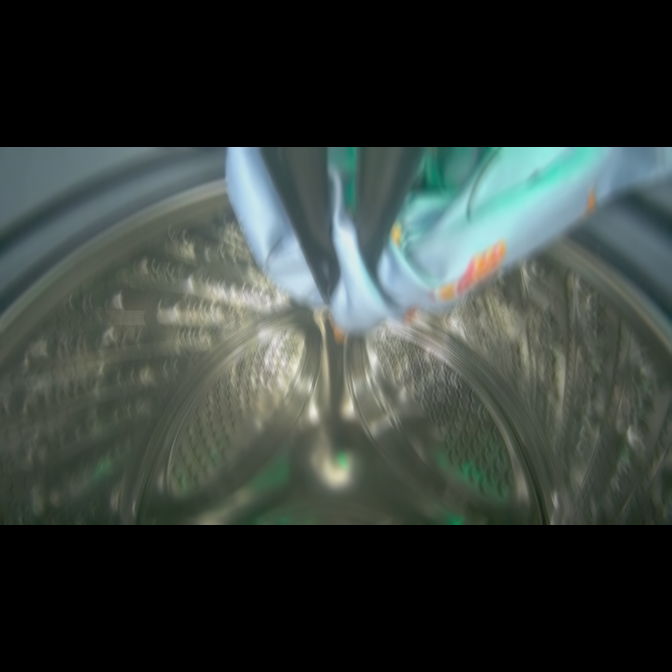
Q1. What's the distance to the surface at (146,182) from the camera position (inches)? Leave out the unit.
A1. 5.8

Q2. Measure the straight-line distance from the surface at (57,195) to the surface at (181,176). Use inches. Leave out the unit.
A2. 2.5

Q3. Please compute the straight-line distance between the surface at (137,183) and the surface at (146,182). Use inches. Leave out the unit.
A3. 0.2

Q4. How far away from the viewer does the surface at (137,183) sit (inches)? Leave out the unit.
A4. 5.7

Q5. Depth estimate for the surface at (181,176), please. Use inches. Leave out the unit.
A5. 6.1

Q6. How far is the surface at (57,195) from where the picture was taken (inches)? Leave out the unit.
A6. 4.8

